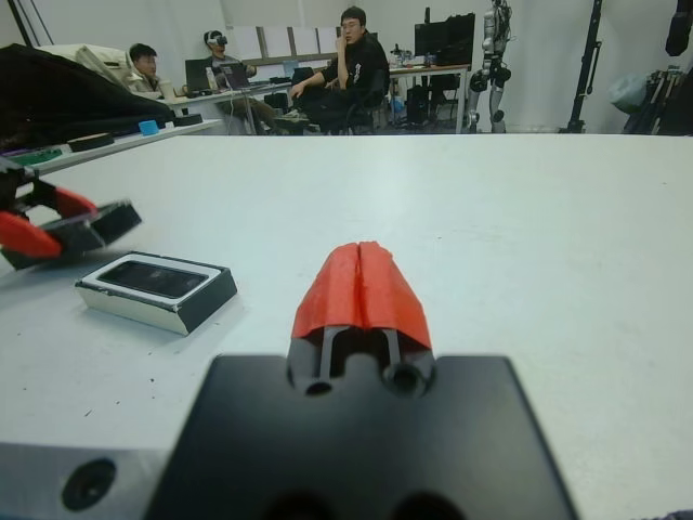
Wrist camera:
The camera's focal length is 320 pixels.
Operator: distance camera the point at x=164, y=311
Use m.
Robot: 0.196 m
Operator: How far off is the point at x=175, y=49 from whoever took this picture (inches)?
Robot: 101.8 in
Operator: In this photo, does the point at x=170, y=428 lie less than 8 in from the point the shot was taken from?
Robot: Yes
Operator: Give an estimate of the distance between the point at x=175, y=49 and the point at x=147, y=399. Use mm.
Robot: 3386 mm
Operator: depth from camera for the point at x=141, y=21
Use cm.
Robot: 233.0 cm
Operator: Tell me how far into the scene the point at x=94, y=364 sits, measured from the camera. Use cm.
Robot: 18.7 cm
